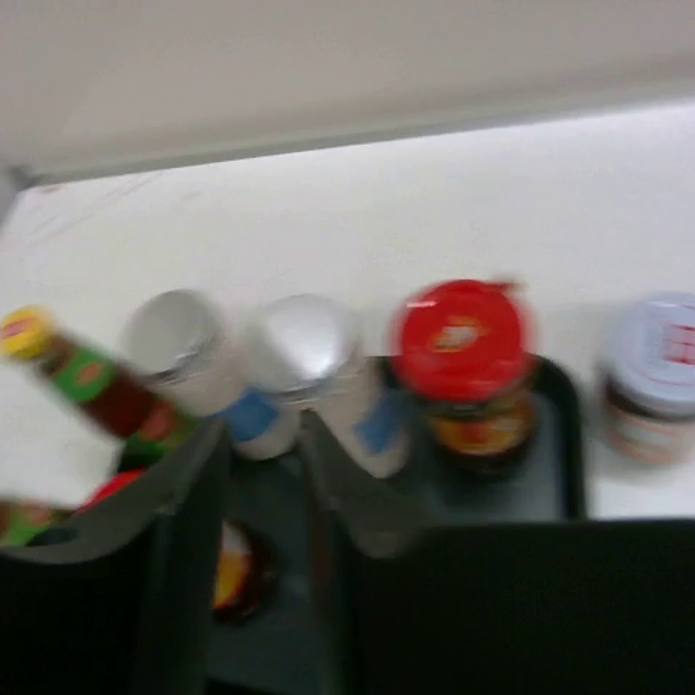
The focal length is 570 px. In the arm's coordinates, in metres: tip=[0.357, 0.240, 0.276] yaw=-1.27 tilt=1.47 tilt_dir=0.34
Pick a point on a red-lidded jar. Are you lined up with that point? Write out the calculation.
Red-lidded jar: pixel (464, 348)
Spot straight below the gripper: (437, 599)
Gap right in the image ≈ 0.051 m
Gap up in the image ≈ 0.083 m
Image right, in the arm's axes = (cos(yaw), sin(yaw)) = (cos(-1.27), sin(-1.27)) = (0.296, -0.955)
Image up, in the arm's axes = (-sin(yaw), cos(yaw)) = (0.955, 0.296)
Move = gap right * image right + gap up * image up = 0.051 * (0.296, -0.955) + 0.083 * (0.955, 0.296) = (0.094, -0.024) m
New position = tip + move = (0.357, 0.240) + (0.094, -0.024) = (0.451, 0.216) m
Distance to move = sqrt(0.094^2 + (-0.024)^2) = 0.097 m
Lined up (within 0.02 m)? 0.097 >= 0.02, so no
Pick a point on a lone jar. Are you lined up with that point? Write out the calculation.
Lone jar: pixel (669, 369)
Spot straight below the gripper: (437, 599)
Gap right in the image ≈ 0.139 m
Gap up in the image ≈ 0.073 m
Image right, in the arm's axes = (cos(yaw), sin(yaw)) = (cos(-1.27), sin(-1.27)) = (0.296, -0.955)
Image up, in the arm's axes = (-sin(yaw), cos(yaw)) = (0.955, 0.296)
Move = gap right * image right + gap up * image up = 0.139 * (0.296, -0.955) + 0.073 * (0.955, 0.296) = (0.111, -0.111) m
New position = tip + move = (0.357, 0.240) + (0.111, -0.111) = (0.468, 0.129) m
Distance to move = sqrt(0.111^2 + (-0.111)^2) = 0.157 m
Lined up (within 0.02 m)? 0.157 >= 0.02, so no
